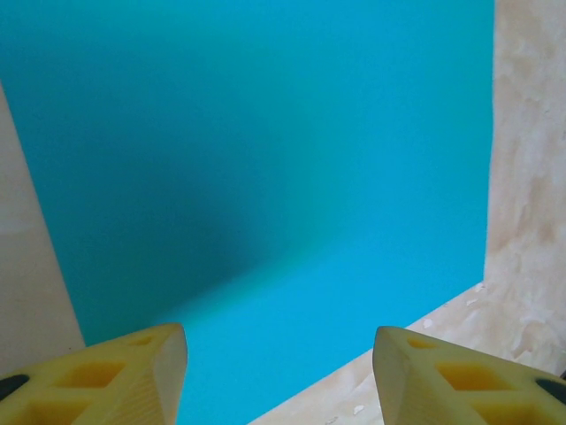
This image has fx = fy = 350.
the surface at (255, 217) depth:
4 inches
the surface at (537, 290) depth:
10 inches
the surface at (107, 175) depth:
3 inches
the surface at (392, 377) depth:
3 inches
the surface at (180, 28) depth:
4 inches
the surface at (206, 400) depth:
5 inches
